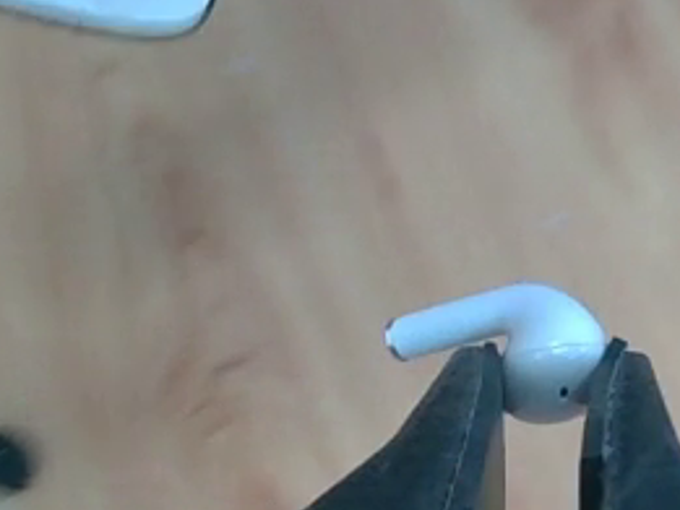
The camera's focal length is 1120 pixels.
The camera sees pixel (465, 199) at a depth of 39.8 centimetres.
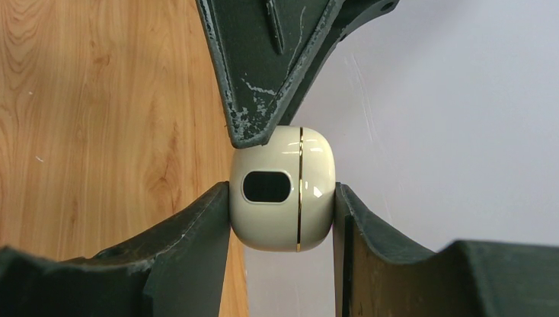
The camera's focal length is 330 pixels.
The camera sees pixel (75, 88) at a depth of 35.3 centimetres.
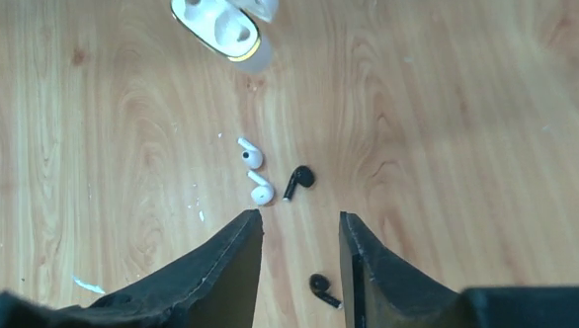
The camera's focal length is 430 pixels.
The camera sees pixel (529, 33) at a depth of 35.5 centimetres.
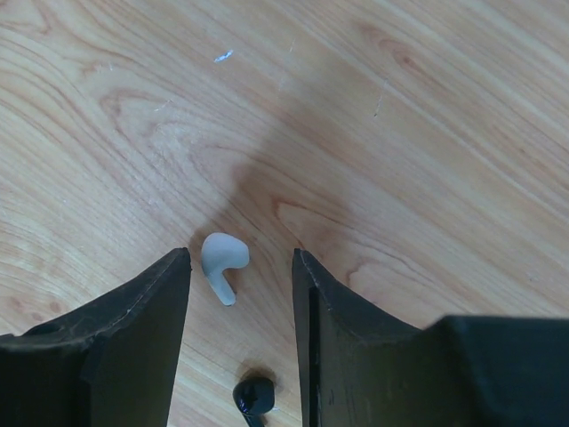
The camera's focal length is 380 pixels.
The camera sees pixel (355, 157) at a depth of 14.4 centimetres.
